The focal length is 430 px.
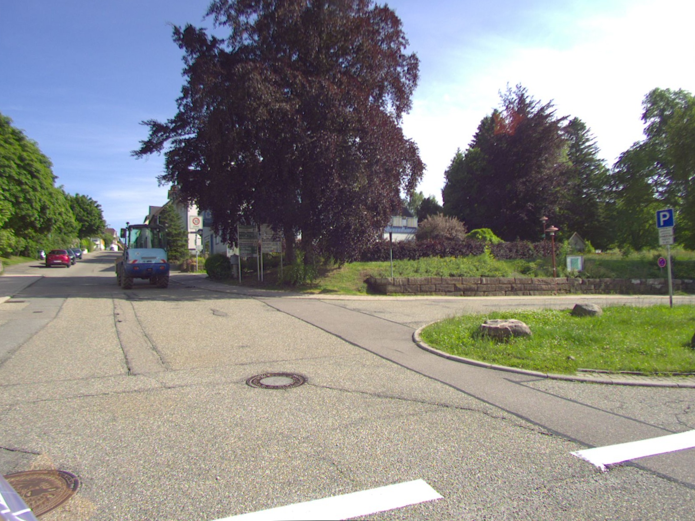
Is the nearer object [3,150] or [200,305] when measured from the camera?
[200,305]

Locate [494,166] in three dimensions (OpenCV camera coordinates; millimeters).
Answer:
(21976, -13798, 65990)

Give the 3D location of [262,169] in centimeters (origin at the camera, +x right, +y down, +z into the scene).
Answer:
(-355, -370, 1793)

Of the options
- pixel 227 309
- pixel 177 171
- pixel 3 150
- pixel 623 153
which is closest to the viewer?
pixel 227 309

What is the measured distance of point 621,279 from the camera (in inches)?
1033

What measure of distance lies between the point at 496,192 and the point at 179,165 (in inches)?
1893

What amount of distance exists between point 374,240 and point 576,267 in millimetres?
13978

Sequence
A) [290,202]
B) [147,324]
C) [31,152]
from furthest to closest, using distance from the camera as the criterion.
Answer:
[31,152] > [290,202] > [147,324]

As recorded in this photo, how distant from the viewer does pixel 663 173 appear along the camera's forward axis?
59.9 meters

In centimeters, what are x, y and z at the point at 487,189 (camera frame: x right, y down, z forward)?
(1839, -916, 5794)

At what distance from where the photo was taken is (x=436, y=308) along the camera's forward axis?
12.1 meters

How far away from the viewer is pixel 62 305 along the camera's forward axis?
1154 centimetres

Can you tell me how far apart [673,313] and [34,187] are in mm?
37678

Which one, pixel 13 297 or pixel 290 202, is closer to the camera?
pixel 13 297

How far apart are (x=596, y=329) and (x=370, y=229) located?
10853mm

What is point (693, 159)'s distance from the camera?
36896mm

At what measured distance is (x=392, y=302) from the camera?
14.1m

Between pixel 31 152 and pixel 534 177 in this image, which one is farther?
pixel 534 177

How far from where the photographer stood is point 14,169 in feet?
96.8

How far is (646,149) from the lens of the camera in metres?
60.9

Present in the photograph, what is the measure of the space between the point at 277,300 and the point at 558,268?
18.0 m

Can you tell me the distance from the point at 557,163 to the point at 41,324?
68891 millimetres

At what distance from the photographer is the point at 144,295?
14278mm
